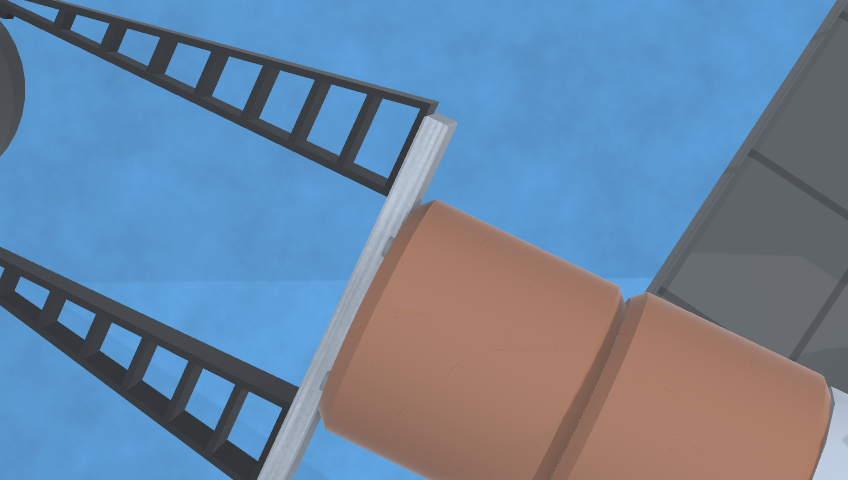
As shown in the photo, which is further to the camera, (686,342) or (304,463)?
(304,463)

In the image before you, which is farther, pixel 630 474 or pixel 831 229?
pixel 831 229

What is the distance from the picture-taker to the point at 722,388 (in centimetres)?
37.5

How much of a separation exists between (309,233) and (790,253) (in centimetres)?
97.3

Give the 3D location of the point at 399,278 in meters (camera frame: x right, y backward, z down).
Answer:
(-0.005, -0.376, 0.008)

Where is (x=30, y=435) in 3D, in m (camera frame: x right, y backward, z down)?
(-0.345, -1.521, 0.171)

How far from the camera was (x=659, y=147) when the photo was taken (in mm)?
1517

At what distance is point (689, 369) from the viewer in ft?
1.233

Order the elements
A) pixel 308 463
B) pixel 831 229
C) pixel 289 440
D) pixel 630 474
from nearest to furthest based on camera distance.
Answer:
pixel 630 474 → pixel 289 440 → pixel 831 229 → pixel 308 463

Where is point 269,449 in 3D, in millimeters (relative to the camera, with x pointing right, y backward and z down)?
(-36, -402, 49)

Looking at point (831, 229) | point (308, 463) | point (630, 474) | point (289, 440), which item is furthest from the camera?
point (308, 463)

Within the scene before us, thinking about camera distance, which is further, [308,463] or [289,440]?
[308,463]

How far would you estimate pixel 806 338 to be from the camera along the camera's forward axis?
57.1cm

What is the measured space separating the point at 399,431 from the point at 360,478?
1.153 m

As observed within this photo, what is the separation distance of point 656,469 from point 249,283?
116.8 cm

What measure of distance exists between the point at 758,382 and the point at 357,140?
0.345 ft

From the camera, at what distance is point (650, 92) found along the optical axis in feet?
4.976

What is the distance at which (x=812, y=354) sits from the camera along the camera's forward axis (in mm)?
571

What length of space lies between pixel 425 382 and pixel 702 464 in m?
0.062

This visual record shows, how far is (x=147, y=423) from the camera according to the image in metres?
1.521

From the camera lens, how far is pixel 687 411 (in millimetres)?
371

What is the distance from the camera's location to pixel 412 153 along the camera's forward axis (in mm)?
389

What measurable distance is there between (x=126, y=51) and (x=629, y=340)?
1.194 meters
